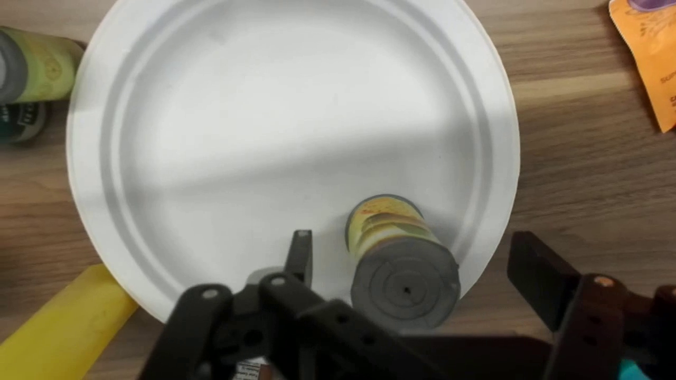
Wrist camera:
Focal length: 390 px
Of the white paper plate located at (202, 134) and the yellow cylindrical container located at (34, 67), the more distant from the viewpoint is the white paper plate.
